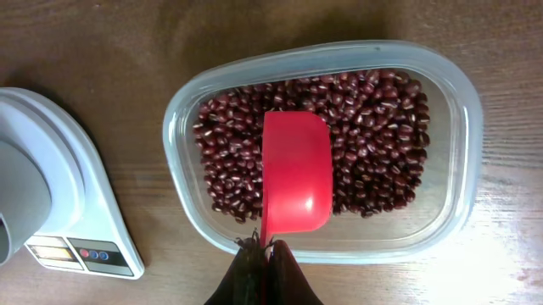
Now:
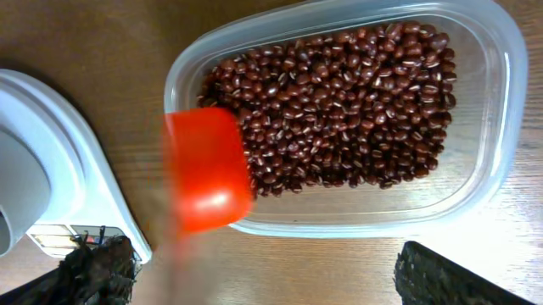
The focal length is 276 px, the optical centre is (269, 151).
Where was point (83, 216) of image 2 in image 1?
[80, 229]
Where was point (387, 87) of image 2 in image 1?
[368, 124]
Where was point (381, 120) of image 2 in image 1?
[363, 153]
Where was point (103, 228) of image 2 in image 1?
[98, 242]
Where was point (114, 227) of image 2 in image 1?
[109, 241]
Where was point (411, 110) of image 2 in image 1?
[390, 146]
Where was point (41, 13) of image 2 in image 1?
[58, 41]
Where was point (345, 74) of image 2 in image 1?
[330, 110]
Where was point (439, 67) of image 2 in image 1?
[413, 109]
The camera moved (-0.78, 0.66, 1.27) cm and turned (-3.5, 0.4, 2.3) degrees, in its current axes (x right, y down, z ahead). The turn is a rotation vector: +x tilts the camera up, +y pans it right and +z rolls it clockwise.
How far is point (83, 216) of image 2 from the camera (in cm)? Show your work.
In image 1: (80, 229)
Lens distortion: small
With the camera's turn undone = (80, 229) rotated by (3.5, -0.4, -2.3) degrees = (83, 219)
Shift in y = 219 − 216 = 3 px, too small to triangulate
Estimated depth ≈ 28.2 cm
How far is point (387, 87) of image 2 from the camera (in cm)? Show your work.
In image 1: (368, 124)
Lens distortion: small
With the camera's turn undone = (368, 124) rotated by (3.5, -0.4, -2.3) degrees = (365, 103)
Shift in x = 365 − 387 = -22 px
Pixels from centre = 365 − 269 = 96 px
Depth = (focal length × move right − pixels from centre × move ahead) / shift = (276 × (-0.78) − 96 × 1.27) / (-22) = (-215.28 − 121.92) / (-22) = -337.2 / (-22) = 15.3 cm
